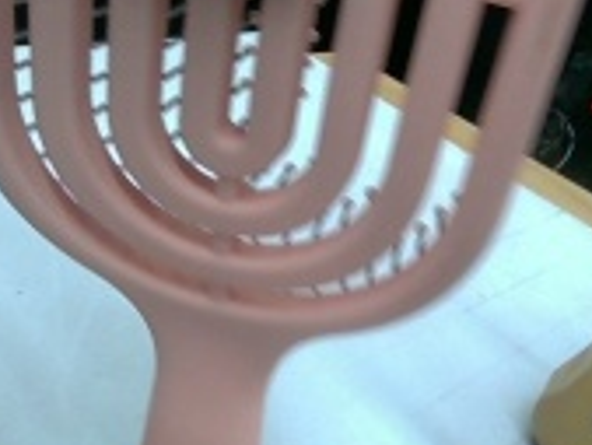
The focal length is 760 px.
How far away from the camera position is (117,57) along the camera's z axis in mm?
98

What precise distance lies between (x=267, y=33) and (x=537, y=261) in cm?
34.0

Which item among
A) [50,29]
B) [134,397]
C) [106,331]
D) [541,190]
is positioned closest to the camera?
[50,29]

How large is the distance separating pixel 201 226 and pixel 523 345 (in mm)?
263

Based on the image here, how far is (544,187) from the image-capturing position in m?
0.512

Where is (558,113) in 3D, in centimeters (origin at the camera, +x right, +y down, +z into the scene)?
(65.6, -27.0, 192.2)

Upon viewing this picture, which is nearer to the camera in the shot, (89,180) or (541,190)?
(89,180)

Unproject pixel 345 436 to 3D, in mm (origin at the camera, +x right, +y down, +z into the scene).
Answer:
(17, 74, 260)

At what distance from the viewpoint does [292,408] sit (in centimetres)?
26.5

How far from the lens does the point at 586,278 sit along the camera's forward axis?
403 millimetres

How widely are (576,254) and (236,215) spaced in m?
0.362

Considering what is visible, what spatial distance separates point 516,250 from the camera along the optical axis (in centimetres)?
40.8

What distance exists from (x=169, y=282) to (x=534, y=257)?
1.087 ft

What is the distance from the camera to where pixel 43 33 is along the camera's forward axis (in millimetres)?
97

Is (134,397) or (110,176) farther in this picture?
(134,397)

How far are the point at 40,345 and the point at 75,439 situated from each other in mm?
44

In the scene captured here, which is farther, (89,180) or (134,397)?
(134,397)

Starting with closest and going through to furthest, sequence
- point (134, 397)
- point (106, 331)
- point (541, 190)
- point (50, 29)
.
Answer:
1. point (50, 29)
2. point (134, 397)
3. point (106, 331)
4. point (541, 190)

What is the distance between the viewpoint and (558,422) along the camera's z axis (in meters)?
0.264

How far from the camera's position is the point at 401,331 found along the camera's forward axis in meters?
0.320

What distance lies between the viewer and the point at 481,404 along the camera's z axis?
0.293 meters

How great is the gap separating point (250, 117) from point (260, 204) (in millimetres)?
11

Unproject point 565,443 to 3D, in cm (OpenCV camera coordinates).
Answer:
(9.3, 7.6, 26.1)
